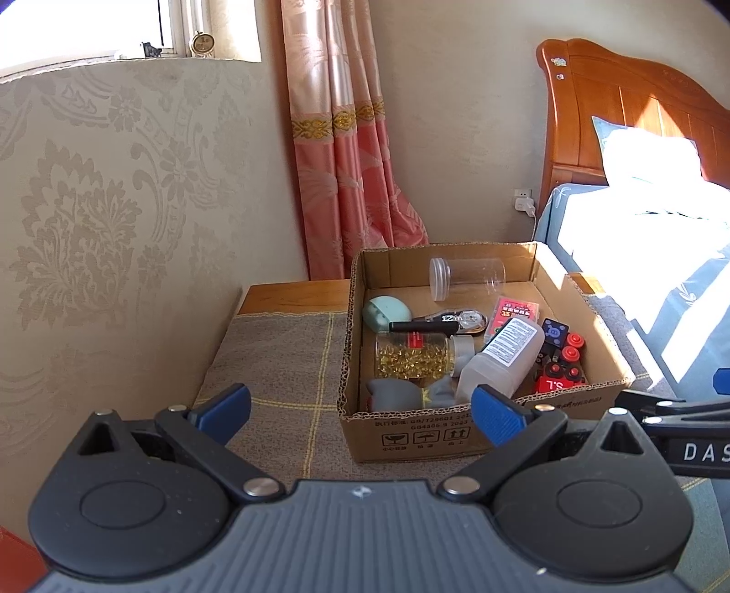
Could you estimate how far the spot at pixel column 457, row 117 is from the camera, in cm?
About 120 centimetres
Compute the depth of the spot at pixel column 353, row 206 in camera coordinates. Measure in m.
About 0.88 metres
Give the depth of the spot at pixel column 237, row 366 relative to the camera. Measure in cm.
About 38 centimetres
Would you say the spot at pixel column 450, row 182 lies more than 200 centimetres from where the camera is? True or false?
False
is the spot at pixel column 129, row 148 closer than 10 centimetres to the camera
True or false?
False
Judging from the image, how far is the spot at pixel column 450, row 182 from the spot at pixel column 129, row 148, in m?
About 1.34 metres
